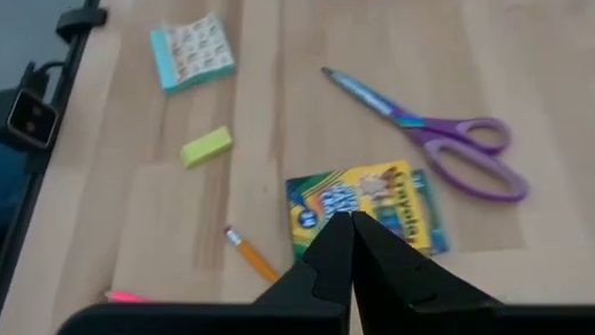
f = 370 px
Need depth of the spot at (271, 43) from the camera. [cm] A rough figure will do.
39

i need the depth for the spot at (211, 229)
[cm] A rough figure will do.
32

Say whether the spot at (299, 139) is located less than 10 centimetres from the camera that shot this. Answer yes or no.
No.

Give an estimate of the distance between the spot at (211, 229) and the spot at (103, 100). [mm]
194

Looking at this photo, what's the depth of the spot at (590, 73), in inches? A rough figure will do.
13

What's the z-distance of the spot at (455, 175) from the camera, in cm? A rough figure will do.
30

